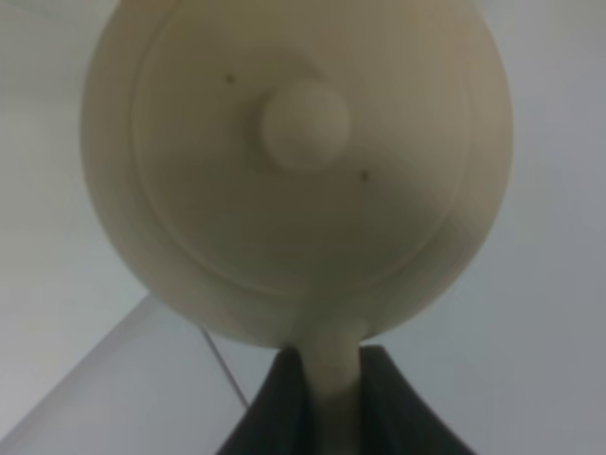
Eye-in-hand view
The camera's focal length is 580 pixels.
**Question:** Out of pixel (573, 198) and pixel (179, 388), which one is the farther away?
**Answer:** Pixel (179, 388) is further away.

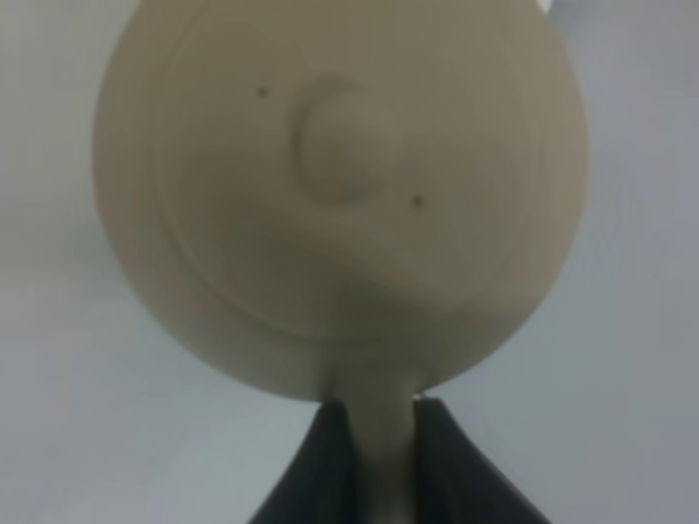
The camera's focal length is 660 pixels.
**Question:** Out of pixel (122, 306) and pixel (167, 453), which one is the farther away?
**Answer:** Pixel (167, 453) is further away.

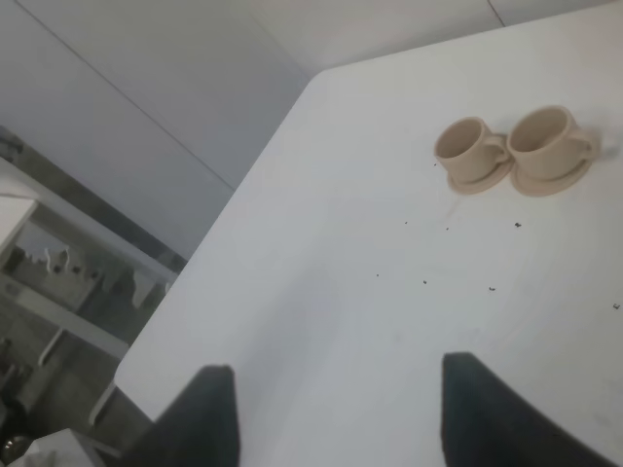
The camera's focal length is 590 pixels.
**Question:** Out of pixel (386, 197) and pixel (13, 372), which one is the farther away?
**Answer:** Pixel (13, 372) is further away.

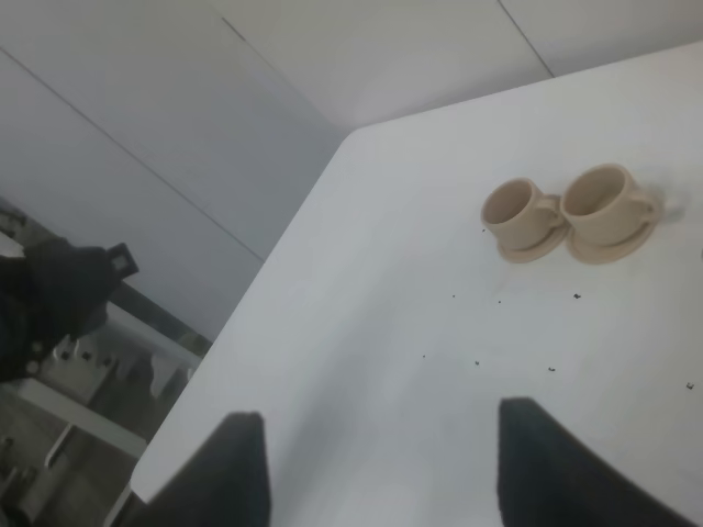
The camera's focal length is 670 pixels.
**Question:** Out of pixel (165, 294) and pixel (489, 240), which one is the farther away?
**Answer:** Pixel (165, 294) is further away.

